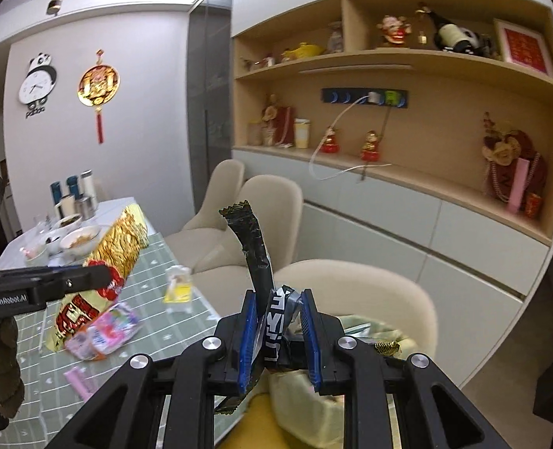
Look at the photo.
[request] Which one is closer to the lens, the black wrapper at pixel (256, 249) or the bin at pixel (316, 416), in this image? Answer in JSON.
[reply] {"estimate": "black wrapper"}
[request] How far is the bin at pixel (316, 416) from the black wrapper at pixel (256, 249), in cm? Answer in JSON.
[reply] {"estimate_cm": 26.6}
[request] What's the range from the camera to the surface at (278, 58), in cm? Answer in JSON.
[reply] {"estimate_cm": 131.2}
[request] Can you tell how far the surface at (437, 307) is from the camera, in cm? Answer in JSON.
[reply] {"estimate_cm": 69.7}
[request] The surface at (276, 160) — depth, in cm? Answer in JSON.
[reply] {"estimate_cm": 120.0}
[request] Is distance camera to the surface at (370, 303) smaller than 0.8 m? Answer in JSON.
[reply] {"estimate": true}
